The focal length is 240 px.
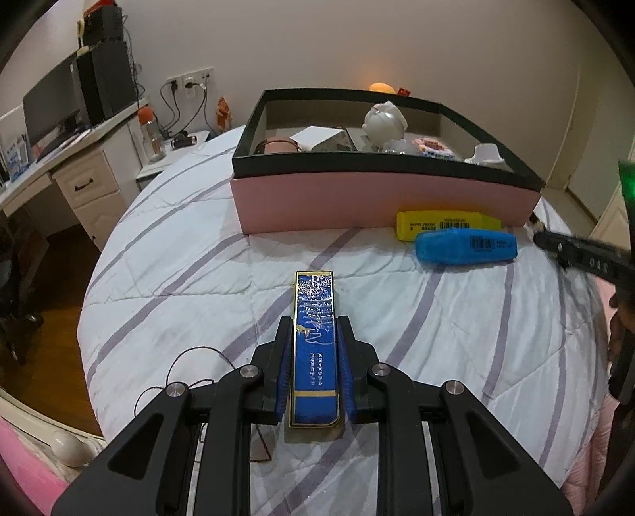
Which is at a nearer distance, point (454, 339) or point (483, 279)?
point (454, 339)

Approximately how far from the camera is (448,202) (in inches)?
6.30

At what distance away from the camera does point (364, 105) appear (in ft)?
0.966

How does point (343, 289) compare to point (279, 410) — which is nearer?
point (279, 410)

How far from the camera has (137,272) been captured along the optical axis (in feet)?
0.459

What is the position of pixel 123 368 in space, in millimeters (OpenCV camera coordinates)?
(-104, 60, 96)

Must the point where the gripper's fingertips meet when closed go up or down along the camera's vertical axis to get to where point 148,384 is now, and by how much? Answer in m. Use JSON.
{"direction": "down", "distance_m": 0.028}

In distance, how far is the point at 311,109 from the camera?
294mm

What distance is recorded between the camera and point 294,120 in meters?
0.300

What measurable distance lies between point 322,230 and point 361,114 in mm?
241

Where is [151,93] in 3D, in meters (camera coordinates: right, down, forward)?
(-0.795, -0.835, 0.807)

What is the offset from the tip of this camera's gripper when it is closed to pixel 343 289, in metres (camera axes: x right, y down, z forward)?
(0.018, -0.019, 0.006)

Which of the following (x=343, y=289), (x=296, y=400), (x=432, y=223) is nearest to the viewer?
(x=296, y=400)

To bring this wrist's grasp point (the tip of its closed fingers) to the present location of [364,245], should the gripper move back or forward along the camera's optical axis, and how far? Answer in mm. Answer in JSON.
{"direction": "forward", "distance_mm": 29}

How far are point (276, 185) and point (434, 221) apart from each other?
113 millimetres

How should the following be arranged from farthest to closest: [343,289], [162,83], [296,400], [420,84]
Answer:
[420,84] > [162,83] > [343,289] > [296,400]

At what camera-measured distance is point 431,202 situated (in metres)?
0.160

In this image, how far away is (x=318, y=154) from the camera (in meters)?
0.133

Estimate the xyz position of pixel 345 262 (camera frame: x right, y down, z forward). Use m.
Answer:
(0.022, 0.001, 0.150)

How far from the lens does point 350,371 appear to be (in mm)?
74

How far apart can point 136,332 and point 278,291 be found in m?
0.090

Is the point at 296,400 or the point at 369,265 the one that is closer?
the point at 296,400

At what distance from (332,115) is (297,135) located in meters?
0.140

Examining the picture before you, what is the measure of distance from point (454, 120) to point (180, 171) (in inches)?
14.64

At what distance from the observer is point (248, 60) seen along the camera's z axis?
0.839 metres

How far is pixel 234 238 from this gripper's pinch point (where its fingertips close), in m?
0.079

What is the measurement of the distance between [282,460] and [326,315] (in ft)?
0.229
